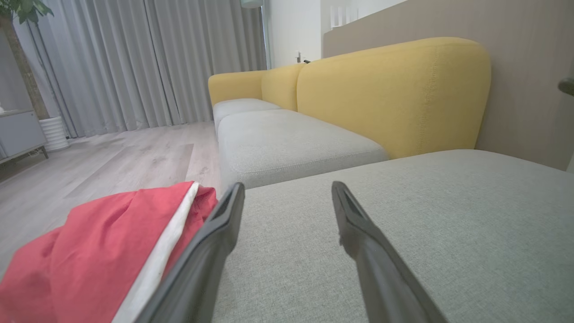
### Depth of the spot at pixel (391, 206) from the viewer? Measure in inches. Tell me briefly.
Maybe 13.2 inches.

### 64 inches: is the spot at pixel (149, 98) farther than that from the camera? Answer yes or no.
yes

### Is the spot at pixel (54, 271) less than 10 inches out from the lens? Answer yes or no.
yes

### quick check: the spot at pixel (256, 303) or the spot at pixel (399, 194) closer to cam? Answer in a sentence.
The spot at pixel (256, 303) is closer to the camera.

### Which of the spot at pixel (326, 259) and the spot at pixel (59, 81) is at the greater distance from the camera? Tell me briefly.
Probably the spot at pixel (59, 81).

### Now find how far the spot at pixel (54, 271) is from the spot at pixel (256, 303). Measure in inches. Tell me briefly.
6.5 inches

